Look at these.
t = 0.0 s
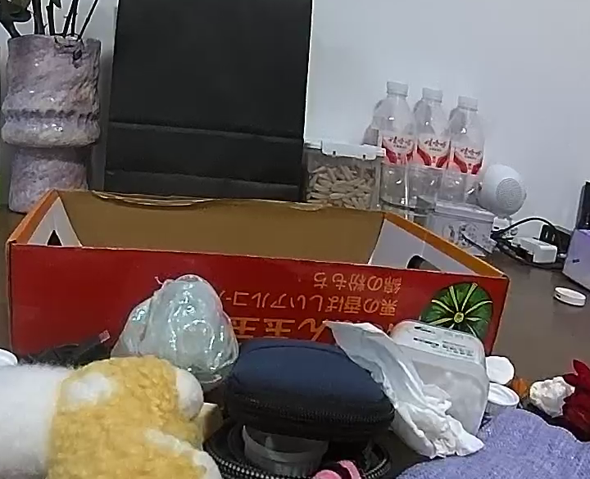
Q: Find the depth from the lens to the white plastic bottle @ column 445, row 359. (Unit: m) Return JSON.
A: {"answer_m": 0.322}
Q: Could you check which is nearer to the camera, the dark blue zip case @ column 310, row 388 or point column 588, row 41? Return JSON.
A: {"answer": "dark blue zip case @ column 310, row 388"}
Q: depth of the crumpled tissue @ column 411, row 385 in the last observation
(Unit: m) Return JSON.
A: {"answer_m": 0.273}
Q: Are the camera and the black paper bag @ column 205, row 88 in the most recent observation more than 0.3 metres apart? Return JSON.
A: {"answer": true}
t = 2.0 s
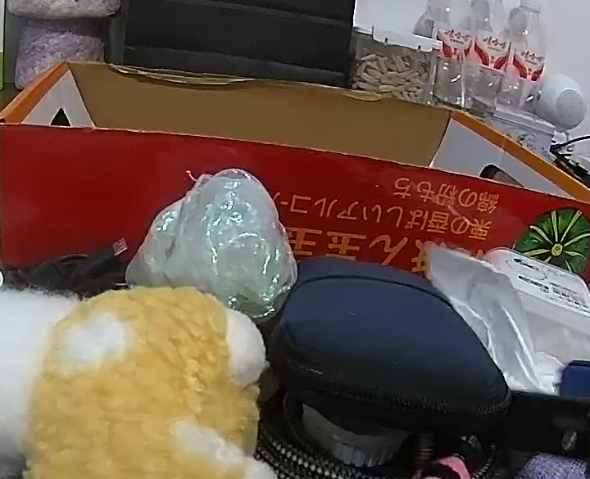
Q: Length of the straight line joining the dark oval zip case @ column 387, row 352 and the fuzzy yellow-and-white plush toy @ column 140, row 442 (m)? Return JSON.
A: {"answer_m": 0.079}
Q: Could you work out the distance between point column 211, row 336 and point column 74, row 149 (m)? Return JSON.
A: {"answer_m": 0.149}
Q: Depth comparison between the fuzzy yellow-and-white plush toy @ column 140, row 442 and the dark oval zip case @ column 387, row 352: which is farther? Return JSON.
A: {"answer": "dark oval zip case"}
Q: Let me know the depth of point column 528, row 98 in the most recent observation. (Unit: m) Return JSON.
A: {"answer_m": 0.823}
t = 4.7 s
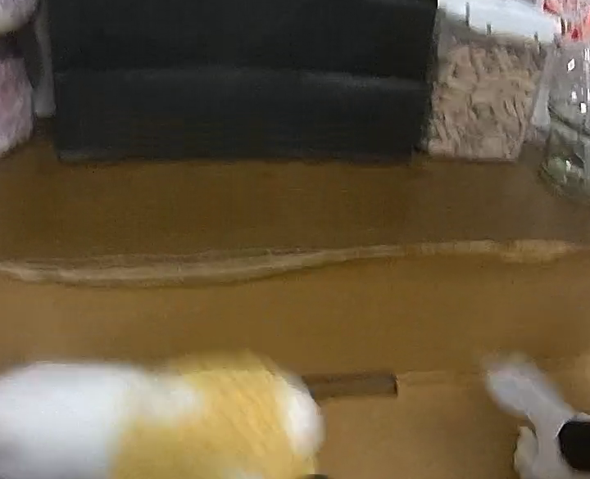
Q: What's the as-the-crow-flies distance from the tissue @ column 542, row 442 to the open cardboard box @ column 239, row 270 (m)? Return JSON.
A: {"answer_m": 0.135}
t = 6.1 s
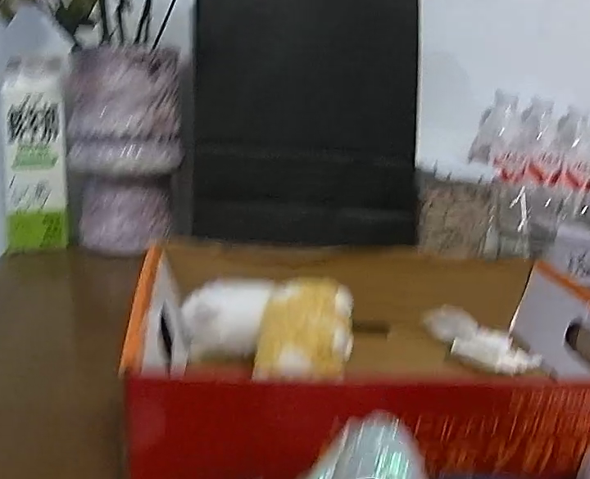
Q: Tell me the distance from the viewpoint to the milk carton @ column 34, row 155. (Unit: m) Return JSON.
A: {"answer_m": 0.663}
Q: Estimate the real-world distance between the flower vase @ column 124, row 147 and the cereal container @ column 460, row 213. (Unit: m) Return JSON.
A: {"answer_m": 0.402}
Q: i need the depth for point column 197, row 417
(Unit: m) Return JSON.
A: {"answer_m": 0.255}
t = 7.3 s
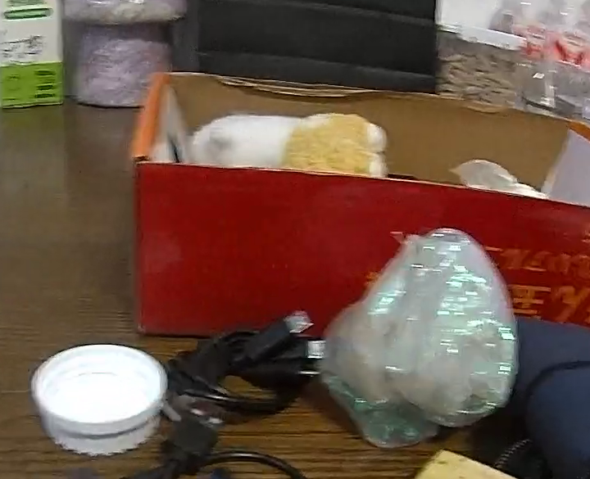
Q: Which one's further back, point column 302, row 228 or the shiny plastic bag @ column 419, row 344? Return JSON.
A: {"answer": "point column 302, row 228"}
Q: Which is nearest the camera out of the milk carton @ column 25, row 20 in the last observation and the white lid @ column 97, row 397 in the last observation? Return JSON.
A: {"answer": "white lid"}
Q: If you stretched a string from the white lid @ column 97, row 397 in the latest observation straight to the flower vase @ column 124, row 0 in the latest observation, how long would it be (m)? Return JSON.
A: {"answer_m": 0.512}
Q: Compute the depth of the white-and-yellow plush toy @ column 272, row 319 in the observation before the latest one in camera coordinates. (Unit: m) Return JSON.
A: {"answer_m": 0.384}
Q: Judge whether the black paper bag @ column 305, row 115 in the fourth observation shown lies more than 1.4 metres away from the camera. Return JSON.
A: {"answer": false}
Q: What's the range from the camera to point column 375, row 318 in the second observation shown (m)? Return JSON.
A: {"answer_m": 0.190}
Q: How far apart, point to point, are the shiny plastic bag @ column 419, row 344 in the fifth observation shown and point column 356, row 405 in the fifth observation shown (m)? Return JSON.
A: {"answer_m": 0.034}
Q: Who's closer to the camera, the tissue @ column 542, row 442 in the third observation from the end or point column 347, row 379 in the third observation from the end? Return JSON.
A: {"answer": "tissue @ column 542, row 442 in the third observation from the end"}
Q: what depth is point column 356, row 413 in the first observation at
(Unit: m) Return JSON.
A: {"answer_m": 0.238}
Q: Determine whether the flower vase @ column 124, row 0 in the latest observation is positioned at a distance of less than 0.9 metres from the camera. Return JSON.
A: {"answer": true}
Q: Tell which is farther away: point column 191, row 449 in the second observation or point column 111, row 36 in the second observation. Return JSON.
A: {"answer": "point column 111, row 36 in the second observation"}
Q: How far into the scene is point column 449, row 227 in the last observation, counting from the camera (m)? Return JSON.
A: {"answer_m": 0.228}
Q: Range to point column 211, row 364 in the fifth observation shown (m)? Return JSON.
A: {"answer_m": 0.206}
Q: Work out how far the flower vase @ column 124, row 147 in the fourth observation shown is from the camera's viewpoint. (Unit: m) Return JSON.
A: {"answer_m": 0.652}
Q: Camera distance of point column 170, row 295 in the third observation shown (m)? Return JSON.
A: {"answer_m": 0.213}
